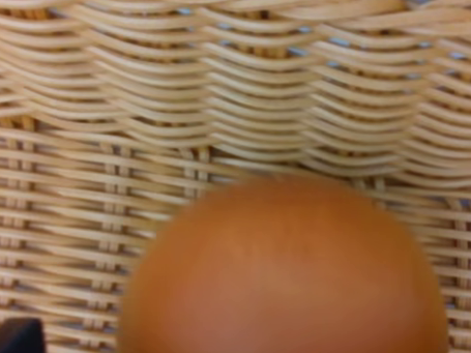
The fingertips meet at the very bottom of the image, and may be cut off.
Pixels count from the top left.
How far forward, along the gripper's axis, is the tan basket at (114, 72) from the tips of the jaws (inches)? A rough figure will do. -> 2
The tan basket at (114, 72) sits on which side of the fingers, left or right? -> left
